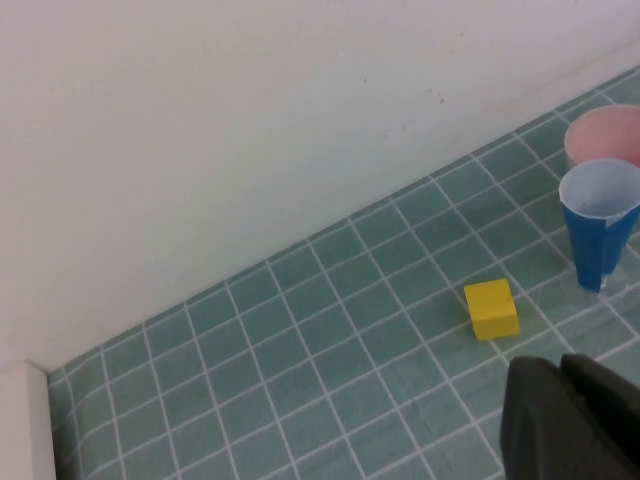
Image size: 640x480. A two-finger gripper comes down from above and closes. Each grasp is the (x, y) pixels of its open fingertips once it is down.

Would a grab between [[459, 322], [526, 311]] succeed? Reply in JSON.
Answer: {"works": true}

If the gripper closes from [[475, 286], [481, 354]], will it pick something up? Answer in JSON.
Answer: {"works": true}

